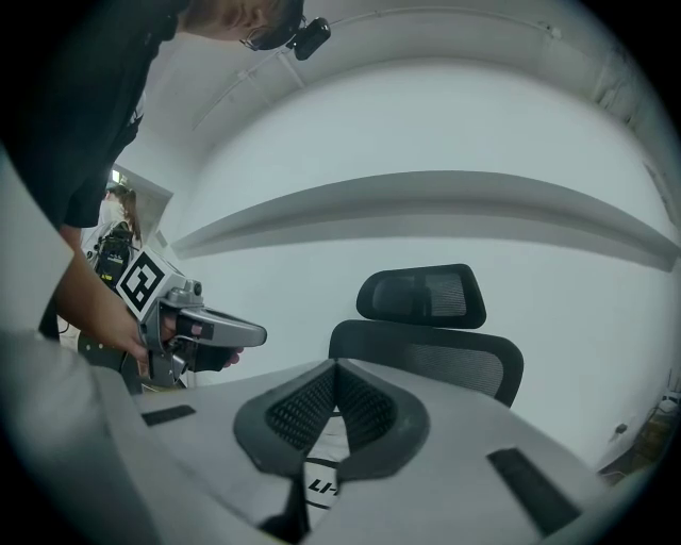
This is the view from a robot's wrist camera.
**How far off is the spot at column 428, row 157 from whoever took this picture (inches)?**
16.1 inches

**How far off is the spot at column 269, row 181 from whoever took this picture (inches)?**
25.9 inches

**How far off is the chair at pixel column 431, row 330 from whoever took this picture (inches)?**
14.5 inches

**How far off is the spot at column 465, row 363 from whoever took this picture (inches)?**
11.1 inches

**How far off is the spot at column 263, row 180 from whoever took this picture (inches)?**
26.8 inches

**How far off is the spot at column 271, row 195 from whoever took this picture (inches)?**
24.6 inches

